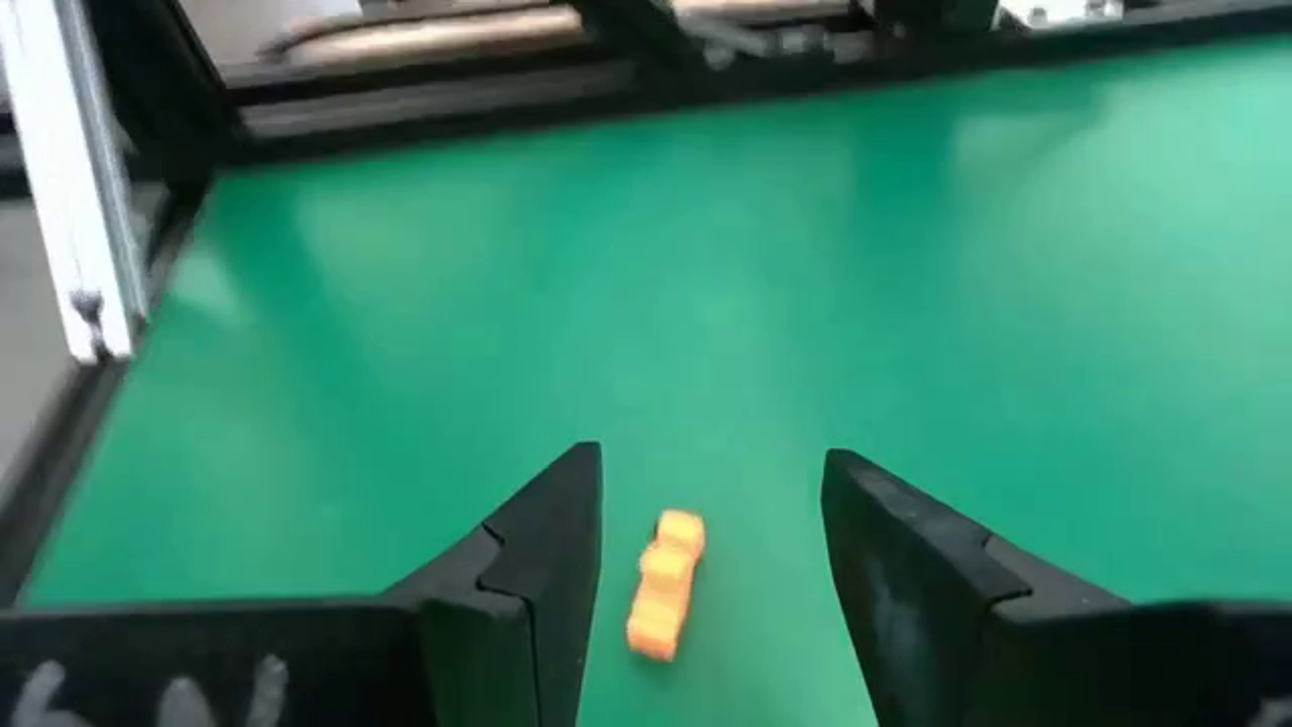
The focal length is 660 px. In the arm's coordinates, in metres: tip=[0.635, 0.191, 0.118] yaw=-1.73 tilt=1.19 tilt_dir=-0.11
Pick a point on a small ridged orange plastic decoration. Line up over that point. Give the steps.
Small ridged orange plastic decoration: pixel (671, 556)
Spot straight below the gripper: (726, 656)
Error right in the image ≈ -0.011 m
Error up in the image ≈ 0.018 m
Image right, in the arm's axes = (cos(yaw), sin(yaw)) = (cos(-1.73), sin(-1.73)) = (-0.159, -0.987)
Image up, in the arm's axes = (-sin(yaw), cos(yaw)) = (0.987, -0.159)
Move = error right × image right + error up × image up = -0.011 × (-0.159, -0.987) + 0.018 × (0.987, -0.159) = (0.020, 0.008) m
Goal = tip + move = (0.635, 0.191) + (0.020, 0.008) = (0.655, 0.199) m
Length of the move = √(0.020² + 0.008²) = 0.022 m
Already lined up (within 0.02 m)? 0.022 ≥ 0.02, so no
